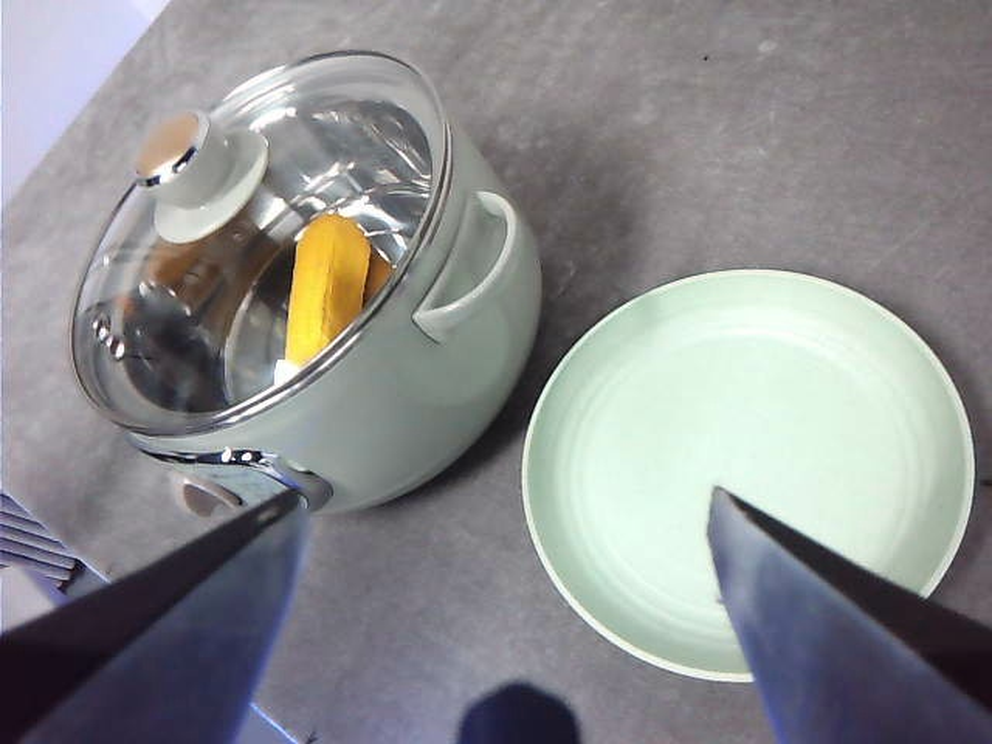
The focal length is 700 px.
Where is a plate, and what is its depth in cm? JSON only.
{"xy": [769, 386], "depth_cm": 35.3}
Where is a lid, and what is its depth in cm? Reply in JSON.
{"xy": [338, 132], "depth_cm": 43.9}
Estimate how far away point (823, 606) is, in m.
0.094
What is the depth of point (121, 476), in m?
0.539
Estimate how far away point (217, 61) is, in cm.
81.2
